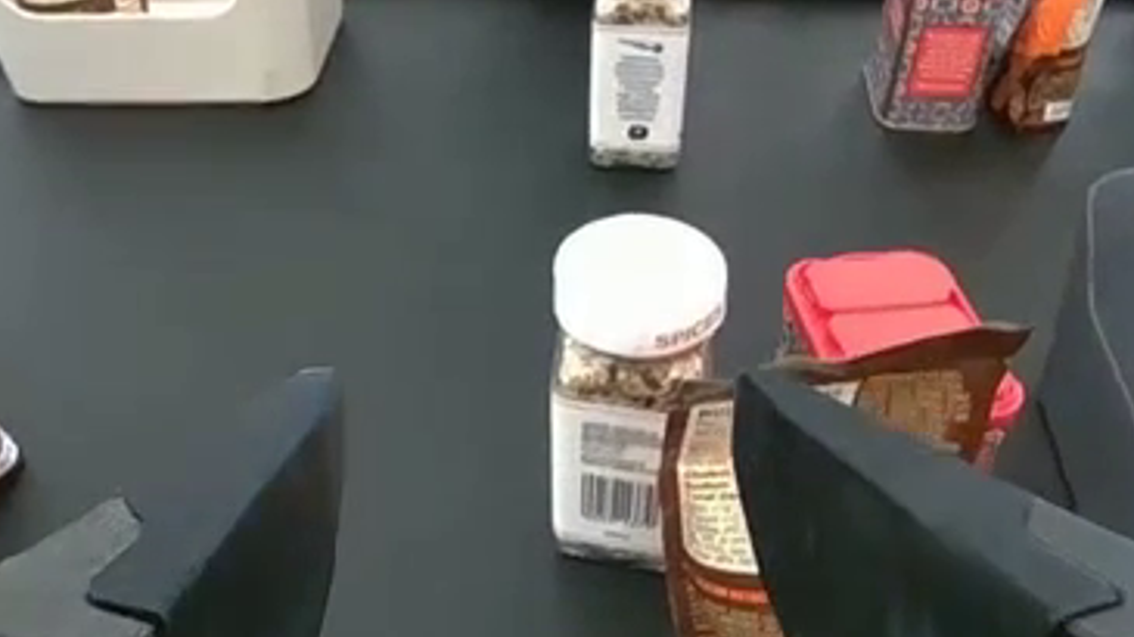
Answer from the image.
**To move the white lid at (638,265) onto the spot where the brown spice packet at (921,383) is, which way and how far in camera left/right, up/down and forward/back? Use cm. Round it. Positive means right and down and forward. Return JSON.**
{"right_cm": 6, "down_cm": 3, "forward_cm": -4}

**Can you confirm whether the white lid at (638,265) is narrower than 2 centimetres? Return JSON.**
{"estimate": false}

